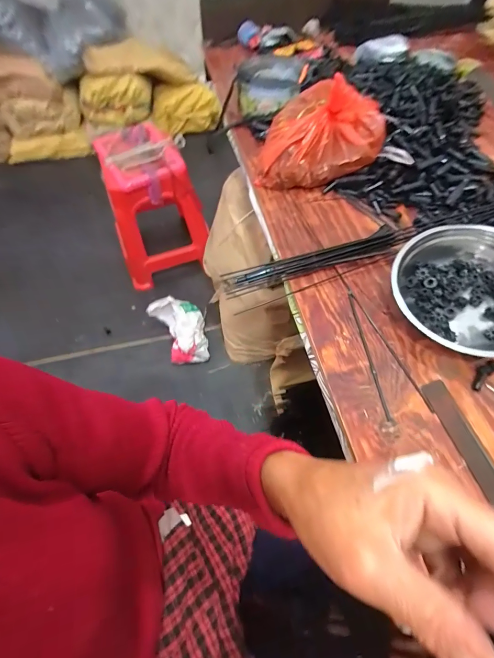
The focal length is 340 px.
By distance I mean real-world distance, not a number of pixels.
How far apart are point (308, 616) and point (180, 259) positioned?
1.29m

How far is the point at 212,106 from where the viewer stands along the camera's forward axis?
2143 millimetres

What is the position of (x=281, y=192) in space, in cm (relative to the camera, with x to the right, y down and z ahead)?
(7.4, -29.2, 71.9)

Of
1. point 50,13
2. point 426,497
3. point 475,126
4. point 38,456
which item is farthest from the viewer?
point 50,13

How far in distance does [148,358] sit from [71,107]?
1503 millimetres

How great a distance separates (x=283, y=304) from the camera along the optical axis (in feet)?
3.38

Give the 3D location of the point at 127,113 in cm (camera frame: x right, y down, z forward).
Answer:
(-74.7, -134.5, 210.6)

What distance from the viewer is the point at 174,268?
1.51 m

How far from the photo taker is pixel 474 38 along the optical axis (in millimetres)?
1142

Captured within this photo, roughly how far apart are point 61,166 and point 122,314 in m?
1.29

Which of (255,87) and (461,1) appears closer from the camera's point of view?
(255,87)

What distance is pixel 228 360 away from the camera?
134.2 cm

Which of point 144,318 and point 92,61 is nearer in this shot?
point 144,318

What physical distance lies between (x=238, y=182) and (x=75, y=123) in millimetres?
1554

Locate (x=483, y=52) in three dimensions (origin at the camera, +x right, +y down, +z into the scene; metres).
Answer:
(0.783, -0.916, 1.115)

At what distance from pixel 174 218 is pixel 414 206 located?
4.276 feet

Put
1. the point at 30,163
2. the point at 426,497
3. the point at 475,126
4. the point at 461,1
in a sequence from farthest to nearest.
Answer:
the point at 30,163, the point at 461,1, the point at 475,126, the point at 426,497

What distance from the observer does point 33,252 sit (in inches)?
66.89

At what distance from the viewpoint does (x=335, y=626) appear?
28.87 inches

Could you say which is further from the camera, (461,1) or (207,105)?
(207,105)

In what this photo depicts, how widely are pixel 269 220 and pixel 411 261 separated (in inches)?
10.76

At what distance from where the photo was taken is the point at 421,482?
0.16 metres

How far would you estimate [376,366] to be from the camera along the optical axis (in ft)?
1.64
